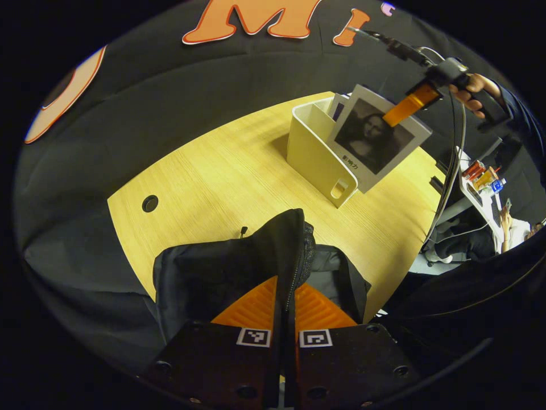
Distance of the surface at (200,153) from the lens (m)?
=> Roughly 0.551m
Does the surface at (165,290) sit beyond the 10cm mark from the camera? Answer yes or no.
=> Yes
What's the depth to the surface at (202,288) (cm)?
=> Roughly 31.8cm
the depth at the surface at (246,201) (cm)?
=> Roughly 47.3cm
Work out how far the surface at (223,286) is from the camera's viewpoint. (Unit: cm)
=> Roughly 32.7cm
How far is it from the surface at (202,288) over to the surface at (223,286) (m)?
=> Roughly 0.046m
